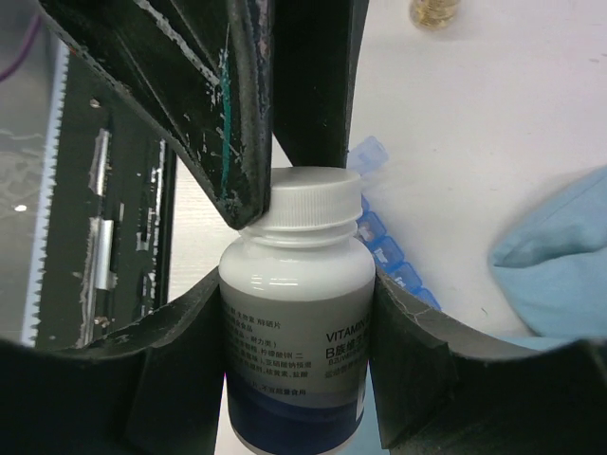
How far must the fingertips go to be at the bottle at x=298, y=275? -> 51 millimetres
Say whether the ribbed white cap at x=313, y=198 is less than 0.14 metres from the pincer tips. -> yep
